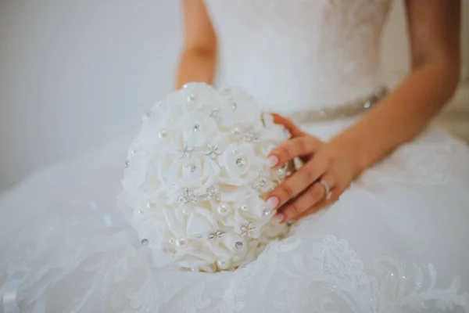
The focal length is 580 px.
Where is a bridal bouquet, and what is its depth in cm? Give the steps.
Location: (204, 178)
Edge pixels: (201, 269), (207, 84)
Size in pixels = sqrt((207 - 201)^2 + (269 - 84)^2) = 185 px
Actual size: about 21.5 cm
Distance = focal length * actual size / size in pixels = 580 * 21.5 / 185 = 67.4 cm
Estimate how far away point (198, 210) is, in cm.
65.6
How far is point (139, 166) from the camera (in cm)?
68.1
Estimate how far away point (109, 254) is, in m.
0.72
